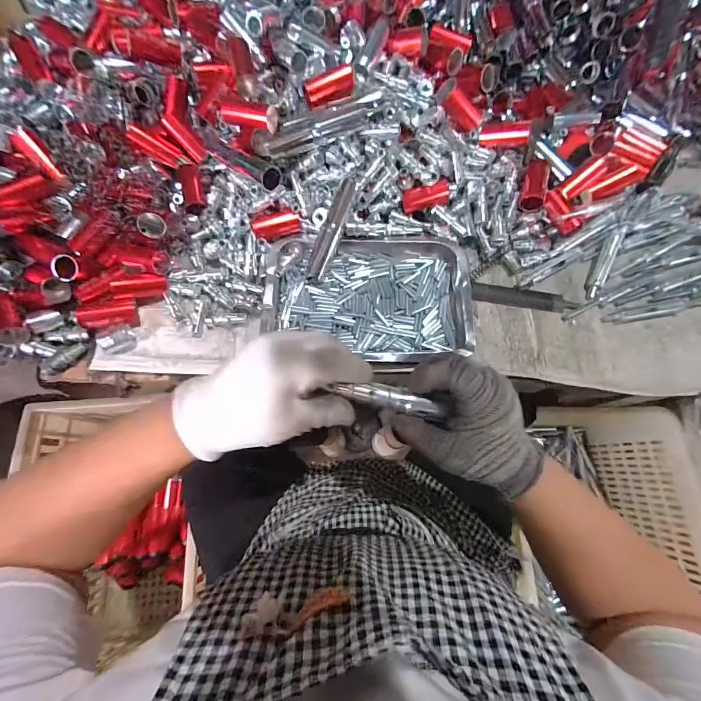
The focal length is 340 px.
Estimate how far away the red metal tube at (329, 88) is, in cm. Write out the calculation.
Edge pixels: (305, 96), (354, 77)
Real size ≈ 6.5 cm
Size in the image = √((354 − 305)² + (96 − 77)²) = 53 px
Distance from the camera = focal length × real size / size in the image = 340 × 6.5 / 53 = 41.7 cm
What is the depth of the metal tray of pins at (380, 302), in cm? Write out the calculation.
Edge pixels: (263, 302), (472, 302)
Real size ≈ 26.8 cm
Size in the image = 472 − 263 = 209 px
Distance from the camera = focal length × real size / size in the image = 340 × 26.8 / 209 = 43.6 cm
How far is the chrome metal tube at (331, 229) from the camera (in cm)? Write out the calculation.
Edge pixels: (354, 178), (310, 281)
Real size ≈ 14.2 cm
Size in the image = √((354 − 310)² + (281 − 178)²) = 112 px
Distance from the camera = focal length × real size / size in the image = 340 × 14.2 / 112 = 43.1 cm
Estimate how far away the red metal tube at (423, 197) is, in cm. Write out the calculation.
Edge pixels: (401, 204), (450, 190)
Real size ≈ 6.8 cm
Size in the image = √((450 − 401)² + (204 − 190)²) = 51 px
Distance from the camera = focal length × real size / size in the image = 340 × 6.8 / 51 = 45.3 cm
